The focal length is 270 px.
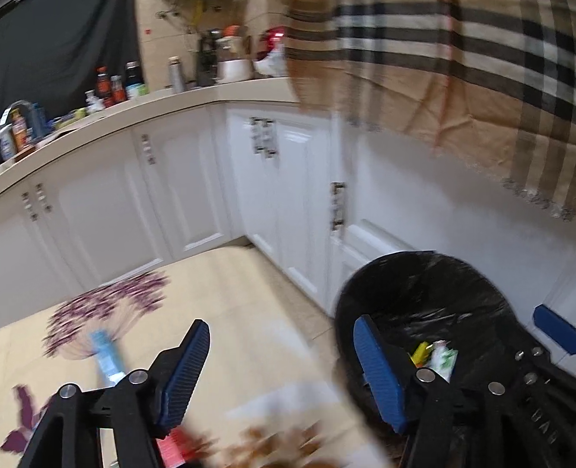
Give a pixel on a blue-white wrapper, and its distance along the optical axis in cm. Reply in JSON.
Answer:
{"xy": [107, 358], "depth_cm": 16.3}

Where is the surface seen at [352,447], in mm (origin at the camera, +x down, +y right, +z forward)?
(129, 41, 120)

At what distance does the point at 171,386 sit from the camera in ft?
0.222

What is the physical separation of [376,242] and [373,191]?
0.362ft

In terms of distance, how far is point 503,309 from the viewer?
275 mm

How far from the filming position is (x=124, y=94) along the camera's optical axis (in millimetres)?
1104

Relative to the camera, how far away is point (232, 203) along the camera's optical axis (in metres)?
1.149

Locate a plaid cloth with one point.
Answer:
[471,62]

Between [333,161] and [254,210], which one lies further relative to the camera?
[254,210]

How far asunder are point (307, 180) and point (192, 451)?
623 mm

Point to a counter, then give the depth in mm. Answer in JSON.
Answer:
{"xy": [74, 136], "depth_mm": 619}

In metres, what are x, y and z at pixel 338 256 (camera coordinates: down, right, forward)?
(0.057, 0.131, 0.672)

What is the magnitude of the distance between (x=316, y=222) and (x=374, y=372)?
0.624 meters

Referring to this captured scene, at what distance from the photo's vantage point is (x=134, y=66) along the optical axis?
1052 millimetres

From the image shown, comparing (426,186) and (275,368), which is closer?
(275,368)

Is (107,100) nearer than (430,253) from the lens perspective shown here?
No

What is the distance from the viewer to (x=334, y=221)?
60.4 cm

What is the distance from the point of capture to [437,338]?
35.1cm

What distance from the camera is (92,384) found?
154 millimetres

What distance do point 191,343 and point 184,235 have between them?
107.7 cm

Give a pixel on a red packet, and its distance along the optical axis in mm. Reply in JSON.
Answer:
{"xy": [174, 446], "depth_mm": 108}
